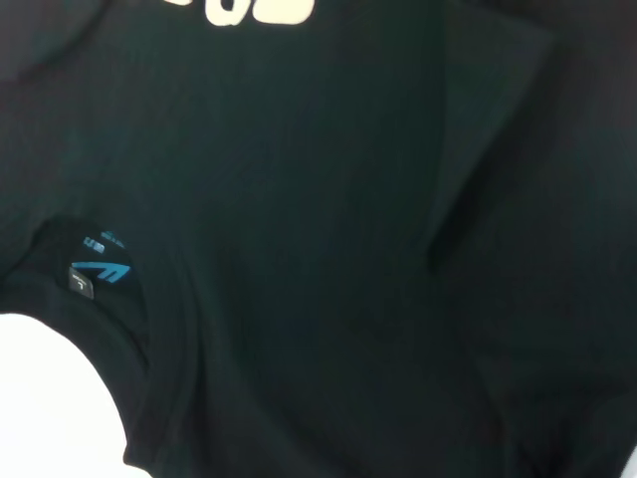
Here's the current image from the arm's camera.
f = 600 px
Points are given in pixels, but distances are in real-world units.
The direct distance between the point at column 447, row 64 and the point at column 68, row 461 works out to 26.5 centimeters.
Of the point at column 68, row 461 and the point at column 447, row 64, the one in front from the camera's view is the point at column 447, row 64.
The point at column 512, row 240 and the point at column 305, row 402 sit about 10.2 centimeters from each other.
